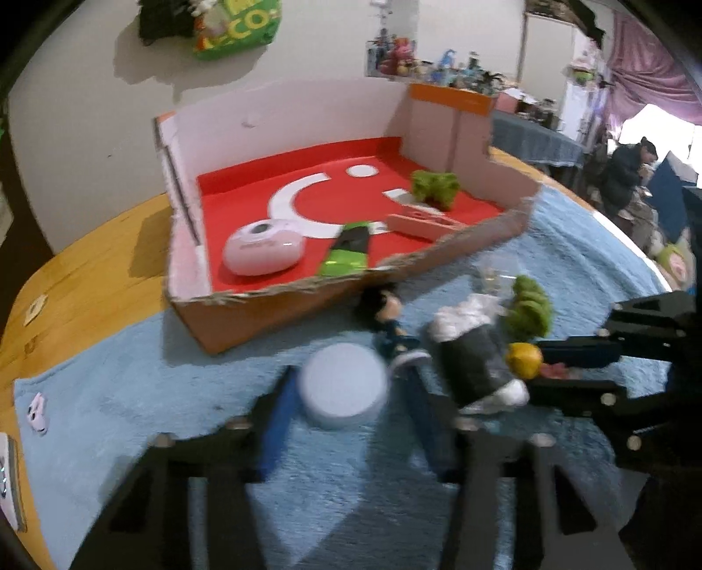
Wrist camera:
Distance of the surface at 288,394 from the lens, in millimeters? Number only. 103
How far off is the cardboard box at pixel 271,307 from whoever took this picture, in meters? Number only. 0.113
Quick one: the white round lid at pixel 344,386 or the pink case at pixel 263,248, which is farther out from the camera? pink case
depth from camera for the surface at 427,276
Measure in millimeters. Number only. 172
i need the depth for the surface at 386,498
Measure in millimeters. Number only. 90
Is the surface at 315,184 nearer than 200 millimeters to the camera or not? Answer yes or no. No.
